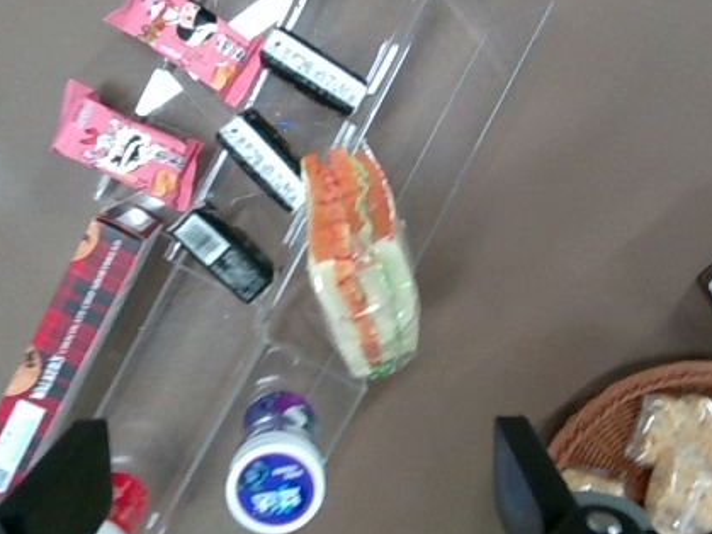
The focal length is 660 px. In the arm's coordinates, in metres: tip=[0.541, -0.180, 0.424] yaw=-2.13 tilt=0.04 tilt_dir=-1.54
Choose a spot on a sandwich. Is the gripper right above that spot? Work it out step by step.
Sandwich: pixel (359, 257)
Where the gripper would land: (319, 265)
Error right in the picture: about 0.021 m
Error up in the picture: about 0.005 m
Picture right, in the arm's axes = (cos(yaw), sin(yaw)) = (cos(-2.13), sin(-2.13)) = (-0.531, -0.848)
Picture up, in the arm's axes = (-sin(yaw), cos(yaw)) = (0.848, -0.531)
Move = error right * picture right + error up * picture up = 0.021 * (-0.531, -0.848) + 0.005 * (0.848, -0.531) = (-0.007, -0.020) m
Goal = tip + move = (0.541, -0.180) + (-0.007, -0.020) = (0.534, -0.200) m
Length of the move = sqrt((-0.007)^2 + (-0.020)^2) = 0.021 m
Lined up (within 0.02 m)? 0.021 >= 0.02, so no
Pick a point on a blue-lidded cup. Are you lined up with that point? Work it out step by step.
Blue-lidded cup: pixel (276, 483)
Where the gripper would land: (319, 265)
Error right in the picture: about -0.029 m
Error up in the picture: about -0.128 m
Picture right, in the arm's axes = (cos(yaw), sin(yaw)) = (cos(-2.13), sin(-2.13)) = (-0.531, -0.848)
Picture up, in the arm's axes = (-sin(yaw), cos(yaw)) = (0.848, -0.531)
Move = error right * picture right + error up * picture up = -0.029 * (-0.531, -0.848) + (-0.128) * (0.848, -0.531) = (-0.093, 0.093) m
Goal = tip + move = (0.541, -0.180) + (-0.093, 0.093) = (0.448, -0.087) m
Length of the move = sqrt((-0.093)^2 + 0.093^2) = 0.132 m
Lined up (within 0.02 m)? 0.132 >= 0.02, so no
